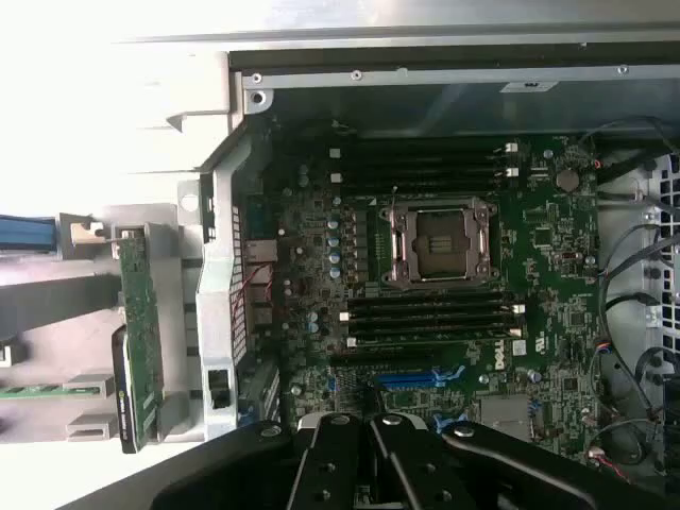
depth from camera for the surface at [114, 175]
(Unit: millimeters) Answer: roughly 369 mm
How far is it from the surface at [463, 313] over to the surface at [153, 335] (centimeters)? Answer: roughly 26.0 cm
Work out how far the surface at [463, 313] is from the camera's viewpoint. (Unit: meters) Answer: roughly 0.361 m
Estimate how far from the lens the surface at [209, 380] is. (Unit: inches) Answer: roughly 8.3 in
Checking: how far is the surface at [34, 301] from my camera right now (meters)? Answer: roughly 0.262 m
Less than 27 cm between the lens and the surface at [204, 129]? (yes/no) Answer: yes
